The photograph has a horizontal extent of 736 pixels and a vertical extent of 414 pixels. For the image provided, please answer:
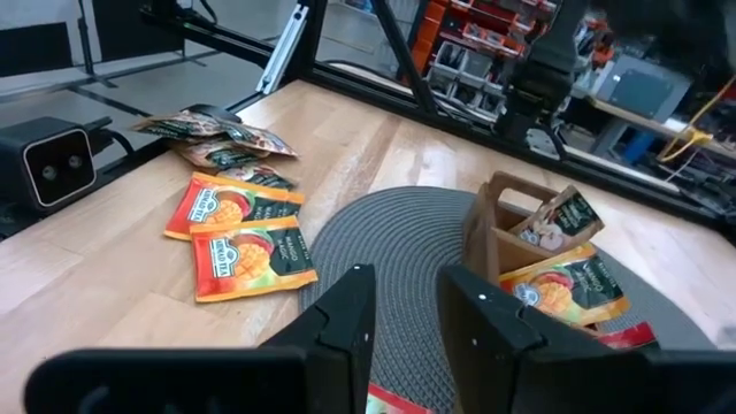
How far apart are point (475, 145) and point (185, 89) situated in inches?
93.86

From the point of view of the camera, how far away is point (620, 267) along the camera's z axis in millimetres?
407

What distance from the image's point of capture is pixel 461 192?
0.444 meters

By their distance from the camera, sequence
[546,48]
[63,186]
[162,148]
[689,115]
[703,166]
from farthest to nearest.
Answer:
[703,166] > [689,115] > [546,48] > [162,148] > [63,186]

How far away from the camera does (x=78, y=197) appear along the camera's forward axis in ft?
0.851

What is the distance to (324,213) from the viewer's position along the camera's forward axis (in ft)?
1.107

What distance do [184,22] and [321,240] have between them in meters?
0.528

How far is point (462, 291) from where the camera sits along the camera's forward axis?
85 millimetres

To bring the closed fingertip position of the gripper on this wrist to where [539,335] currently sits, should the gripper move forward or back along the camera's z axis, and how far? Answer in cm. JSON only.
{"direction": "back", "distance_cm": 4.4}

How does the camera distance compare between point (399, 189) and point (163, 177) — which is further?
point (399, 189)

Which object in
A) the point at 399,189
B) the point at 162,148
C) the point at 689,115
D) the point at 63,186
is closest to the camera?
the point at 63,186

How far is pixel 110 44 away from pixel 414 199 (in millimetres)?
2677

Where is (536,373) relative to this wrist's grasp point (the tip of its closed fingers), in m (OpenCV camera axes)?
(0.014, 0.006, -0.053)

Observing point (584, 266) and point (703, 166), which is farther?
point (703, 166)

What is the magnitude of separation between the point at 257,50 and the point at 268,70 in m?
0.100

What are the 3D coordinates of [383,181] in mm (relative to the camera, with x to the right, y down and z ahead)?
(14, -31, 418)

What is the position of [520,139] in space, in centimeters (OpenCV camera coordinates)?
(23.5, -11.0, 59.3)

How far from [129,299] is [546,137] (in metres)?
0.615

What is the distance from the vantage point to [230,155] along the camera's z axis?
34.6 cm

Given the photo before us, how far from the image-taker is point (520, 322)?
0.069 meters

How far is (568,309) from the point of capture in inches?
9.84

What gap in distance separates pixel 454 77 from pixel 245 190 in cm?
196.4

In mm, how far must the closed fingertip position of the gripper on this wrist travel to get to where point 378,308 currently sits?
161

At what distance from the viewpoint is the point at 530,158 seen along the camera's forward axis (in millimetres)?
593

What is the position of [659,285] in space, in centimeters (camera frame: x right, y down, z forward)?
(30.8, 8.1, 39.9)

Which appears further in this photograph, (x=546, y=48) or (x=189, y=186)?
(x=546, y=48)

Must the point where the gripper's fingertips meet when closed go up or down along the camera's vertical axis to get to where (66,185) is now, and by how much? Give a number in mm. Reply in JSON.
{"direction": "up", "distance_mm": 34}
